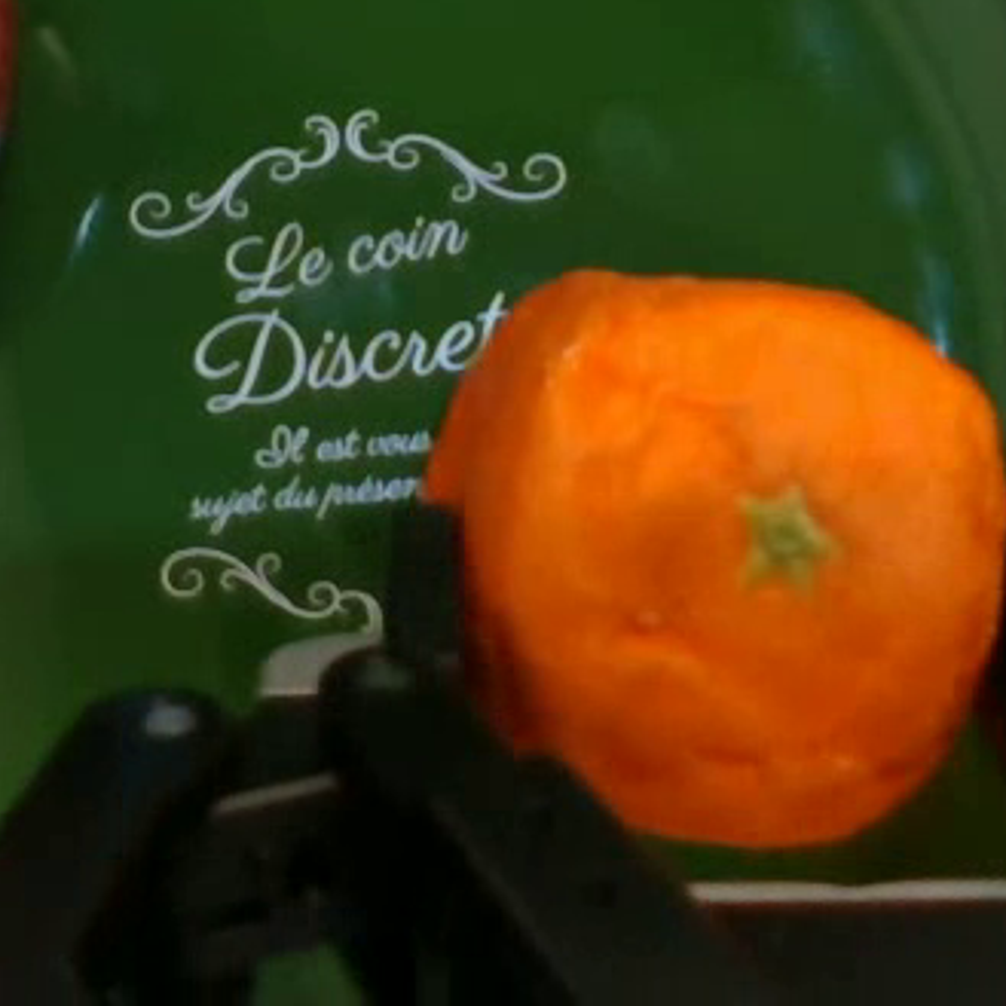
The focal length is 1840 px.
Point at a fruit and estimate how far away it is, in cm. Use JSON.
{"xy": [729, 493], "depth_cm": 15.9}
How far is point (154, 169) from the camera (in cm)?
23.1
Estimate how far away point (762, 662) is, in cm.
15.8
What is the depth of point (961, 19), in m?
0.23
